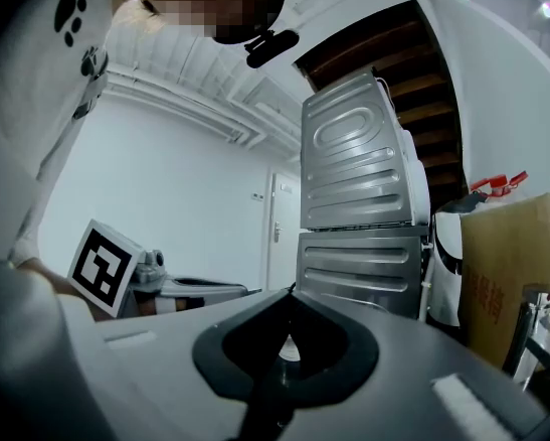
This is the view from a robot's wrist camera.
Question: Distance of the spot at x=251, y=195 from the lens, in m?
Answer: About 2.213 meters

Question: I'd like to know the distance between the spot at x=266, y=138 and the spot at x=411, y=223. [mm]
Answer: About 2401 millimeters

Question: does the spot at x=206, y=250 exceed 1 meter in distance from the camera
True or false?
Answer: True

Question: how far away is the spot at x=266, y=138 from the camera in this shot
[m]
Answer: About 2.277 meters

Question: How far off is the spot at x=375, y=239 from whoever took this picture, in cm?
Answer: About 44.4 centimeters

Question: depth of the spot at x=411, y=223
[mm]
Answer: About 366 millimeters

